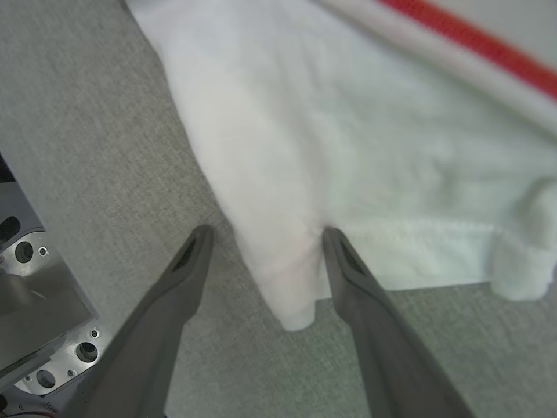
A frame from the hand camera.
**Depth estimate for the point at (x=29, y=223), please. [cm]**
27.8 centimetres

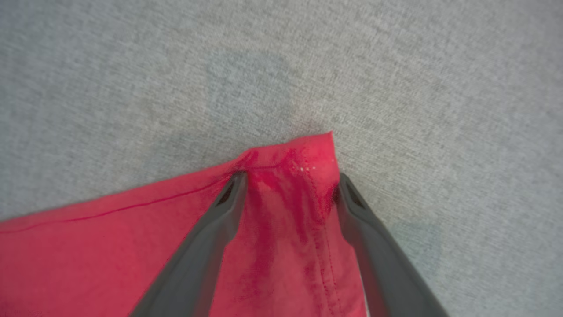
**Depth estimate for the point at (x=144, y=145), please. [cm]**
9.1 centimetres

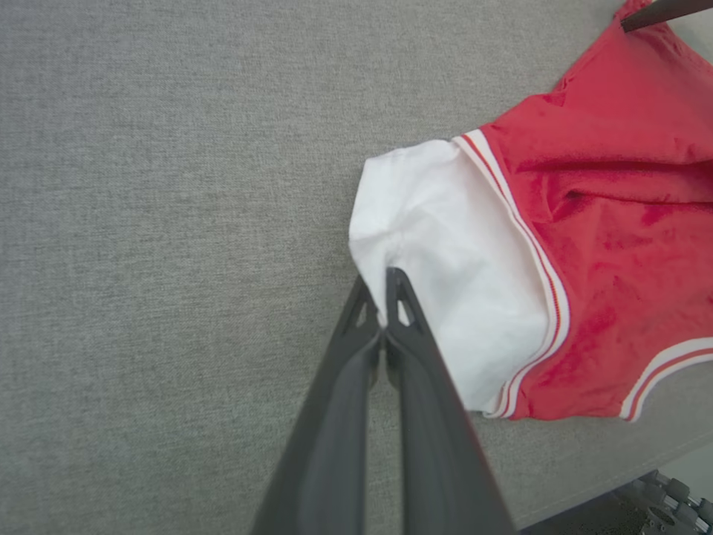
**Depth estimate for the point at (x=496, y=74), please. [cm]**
22.2 centimetres

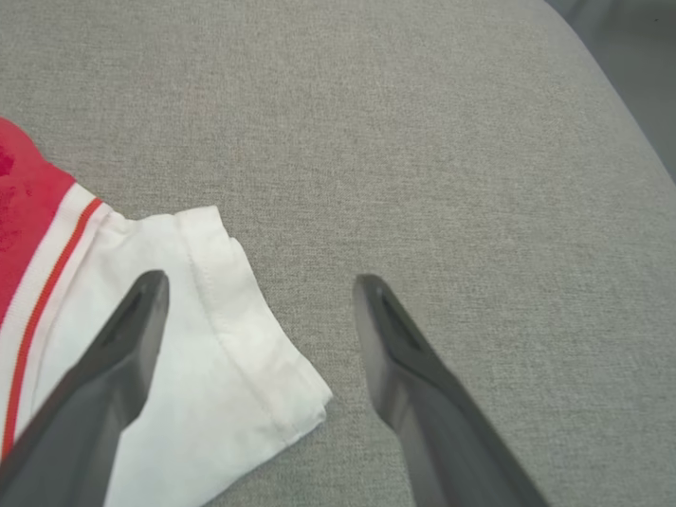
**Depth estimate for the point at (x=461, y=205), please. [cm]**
24.8 centimetres

